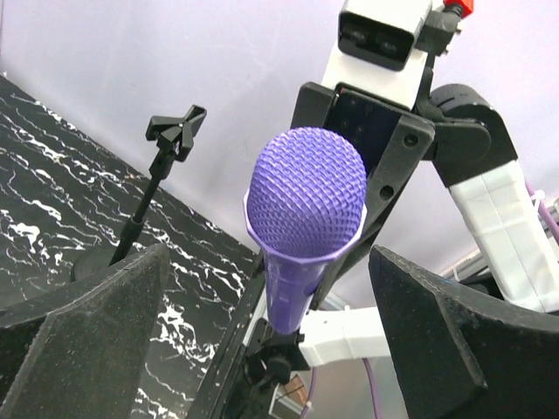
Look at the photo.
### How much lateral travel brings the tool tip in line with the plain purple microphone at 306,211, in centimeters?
Right: 1.3 cm

